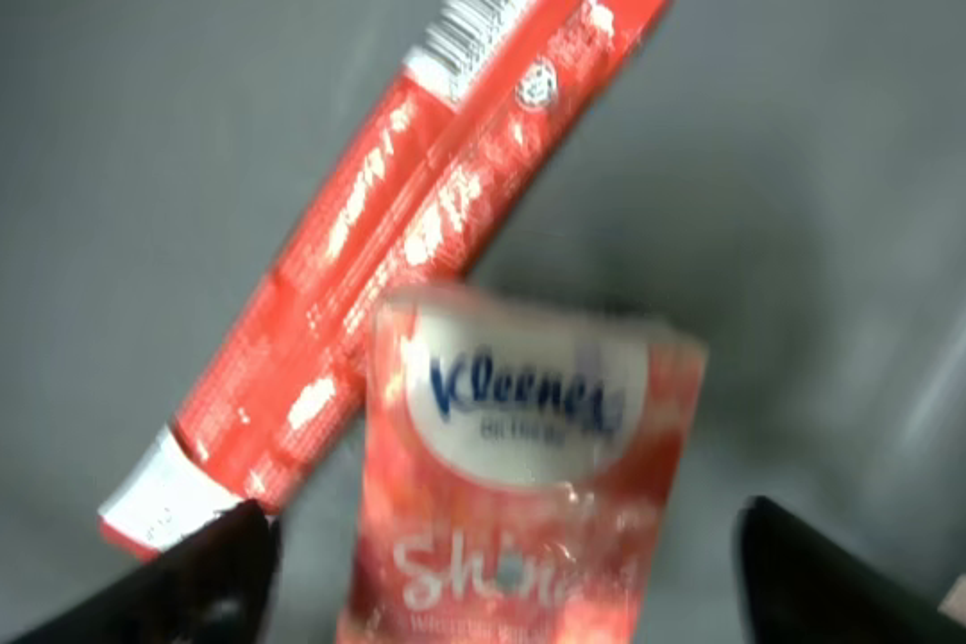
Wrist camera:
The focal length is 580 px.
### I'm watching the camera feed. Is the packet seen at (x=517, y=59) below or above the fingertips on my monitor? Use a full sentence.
The packet seen at (x=517, y=59) appears above the fingertips in the image.

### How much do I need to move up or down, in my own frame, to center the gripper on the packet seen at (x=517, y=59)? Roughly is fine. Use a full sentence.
Seen from the wrist camera, the packet seen at (x=517, y=59) sits off the gripper axis vertically, at 7 cm up.

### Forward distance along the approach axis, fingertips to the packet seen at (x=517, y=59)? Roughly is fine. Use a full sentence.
The gripper's remaining advance to be level with the packet seen at (x=517, y=59) is 5 cm.

